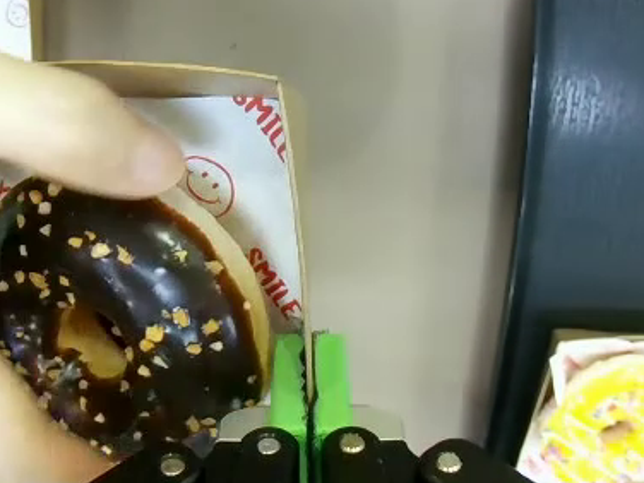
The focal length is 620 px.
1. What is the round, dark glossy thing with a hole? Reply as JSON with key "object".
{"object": "chocolate donut"}
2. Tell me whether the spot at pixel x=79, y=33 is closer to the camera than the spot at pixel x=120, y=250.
No.
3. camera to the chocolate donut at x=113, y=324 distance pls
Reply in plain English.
The estimated depth of the chocolate donut at x=113, y=324 from the camera is 14.3 centimeters.
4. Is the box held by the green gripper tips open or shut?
open
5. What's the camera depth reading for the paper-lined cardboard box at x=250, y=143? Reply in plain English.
The camera is separated from the paper-lined cardboard box at x=250, y=143 by 14.4 centimeters.
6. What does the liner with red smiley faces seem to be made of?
paper
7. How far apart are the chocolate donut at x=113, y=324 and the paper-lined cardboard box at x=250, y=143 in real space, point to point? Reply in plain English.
distance from the chocolate donut at x=113, y=324 to the paper-lined cardboard box at x=250, y=143 is roughly 5.5 centimeters
